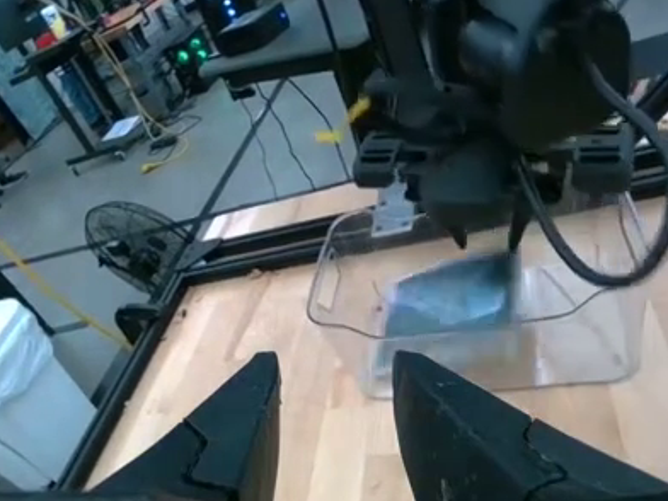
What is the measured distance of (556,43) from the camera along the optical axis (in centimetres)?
25.7

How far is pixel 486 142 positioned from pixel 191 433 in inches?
12.29

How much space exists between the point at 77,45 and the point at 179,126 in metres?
1.010

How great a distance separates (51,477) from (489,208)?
178.9 centimetres

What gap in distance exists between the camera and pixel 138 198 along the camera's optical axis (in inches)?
145.30

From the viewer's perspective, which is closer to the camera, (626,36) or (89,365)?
(626,36)

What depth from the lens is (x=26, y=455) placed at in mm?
1560

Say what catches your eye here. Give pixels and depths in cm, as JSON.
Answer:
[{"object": "tray", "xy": [583, 328], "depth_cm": 41.3}]

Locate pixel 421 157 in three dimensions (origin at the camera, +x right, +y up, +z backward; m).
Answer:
(0.059, 0.064, -0.392)

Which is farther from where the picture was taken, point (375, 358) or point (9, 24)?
point (9, 24)

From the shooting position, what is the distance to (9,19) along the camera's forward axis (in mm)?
3982

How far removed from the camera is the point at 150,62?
4732 millimetres

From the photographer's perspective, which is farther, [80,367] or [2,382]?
[80,367]

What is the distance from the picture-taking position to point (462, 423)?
0.076 metres

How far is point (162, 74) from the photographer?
489.5 cm

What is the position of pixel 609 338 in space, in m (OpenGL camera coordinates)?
(0.201, -0.065, -0.422)

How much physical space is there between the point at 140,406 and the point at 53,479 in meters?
1.343

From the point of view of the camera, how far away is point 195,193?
3.399 metres
